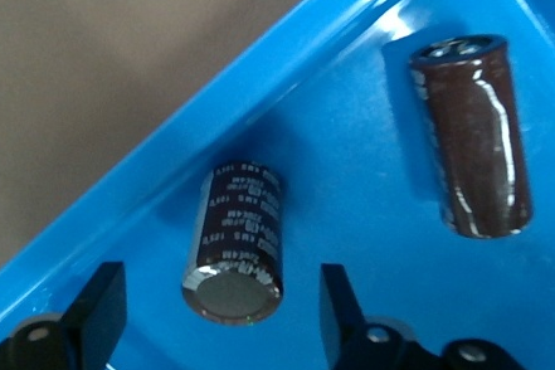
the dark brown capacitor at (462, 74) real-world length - 6 centimetres
